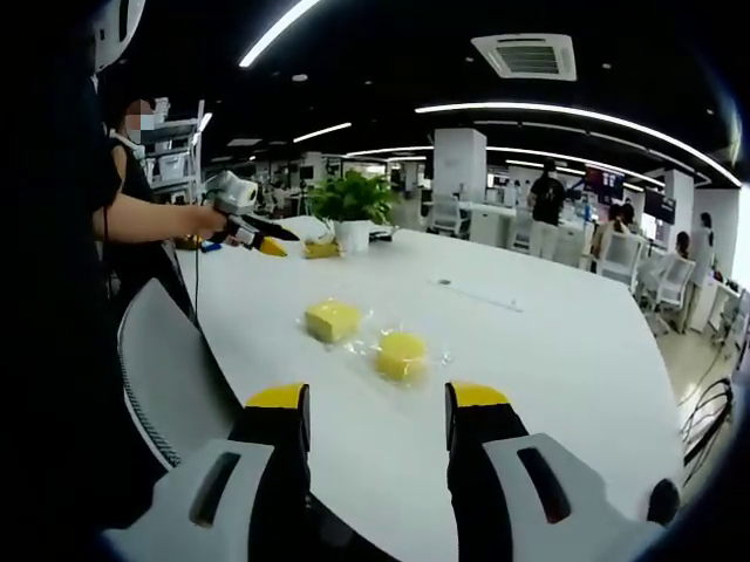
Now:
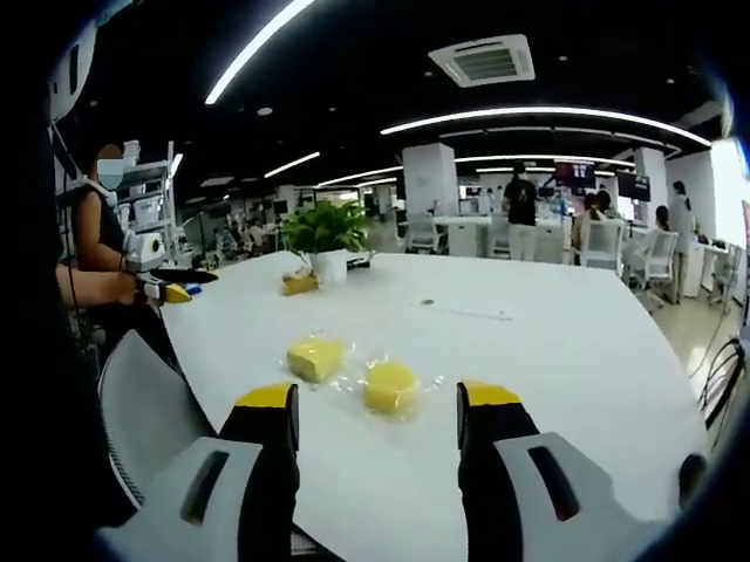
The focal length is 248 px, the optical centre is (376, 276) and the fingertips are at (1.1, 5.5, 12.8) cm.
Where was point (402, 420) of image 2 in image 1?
[409, 387]
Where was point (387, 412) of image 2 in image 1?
[396, 378]
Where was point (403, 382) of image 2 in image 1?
[414, 352]
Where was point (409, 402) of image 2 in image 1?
[417, 371]
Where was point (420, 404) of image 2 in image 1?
[427, 374]
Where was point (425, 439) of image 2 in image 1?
[428, 408]
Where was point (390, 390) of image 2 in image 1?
[401, 358]
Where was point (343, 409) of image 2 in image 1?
[356, 371]
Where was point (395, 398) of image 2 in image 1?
[404, 366]
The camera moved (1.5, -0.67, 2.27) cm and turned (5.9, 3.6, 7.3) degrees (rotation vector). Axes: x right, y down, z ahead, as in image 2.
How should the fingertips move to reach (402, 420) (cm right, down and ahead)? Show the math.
Match in image 1: (409, 387)
Lens distortion: too large to triangulate
Estimated depth: about 29.8 cm
Right of the camera: about 3.6 cm
Down from the camera: about 19.8 cm
From the fingertips = (right, down, depth) - fingertips = (3.6, 19.8, 29.8) - (1.1, 5.5, 12.8) = (2.5, 14.3, 17.0) cm
If I closed now, would that point be between the fingertips? no
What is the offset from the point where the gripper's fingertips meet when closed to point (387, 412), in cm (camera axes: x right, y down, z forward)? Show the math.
Match in image 1: (396, 378)
Lens distortion: too large to triangulate
Estimated depth: about 31.7 cm
Right of the camera: about 1.6 cm
Down from the camera: about 19.5 cm
From the fingertips = (right, down, depth) - fingertips = (1.6, 19.5, 31.7) - (1.1, 5.5, 12.8) = (0.5, 14.0, 18.9) cm
If I closed now, would that point be between the fingertips? no
